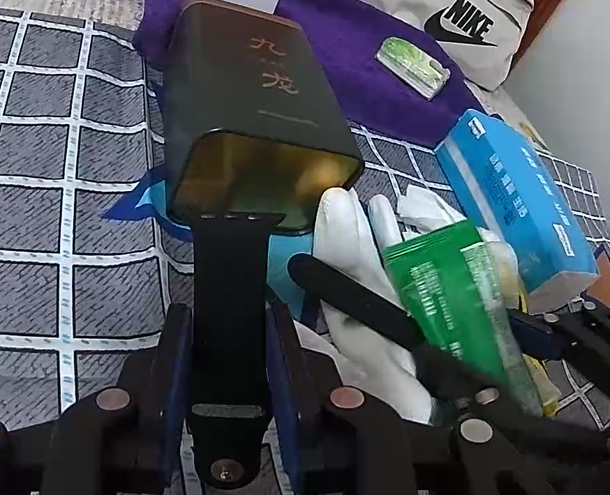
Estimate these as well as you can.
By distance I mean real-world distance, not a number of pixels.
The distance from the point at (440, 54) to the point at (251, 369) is 46.8 centimeters.
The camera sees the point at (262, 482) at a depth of 14.4 centimeters.
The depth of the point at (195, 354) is 11.5 centimeters.
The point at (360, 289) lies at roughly 20.5 centimeters from the camera.
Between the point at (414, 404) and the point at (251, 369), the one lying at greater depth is the point at (414, 404).
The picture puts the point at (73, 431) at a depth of 6.4 centimeters.
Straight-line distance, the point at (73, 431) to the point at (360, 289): 15.6 centimeters.
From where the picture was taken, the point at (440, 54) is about 46.0 centimeters away.
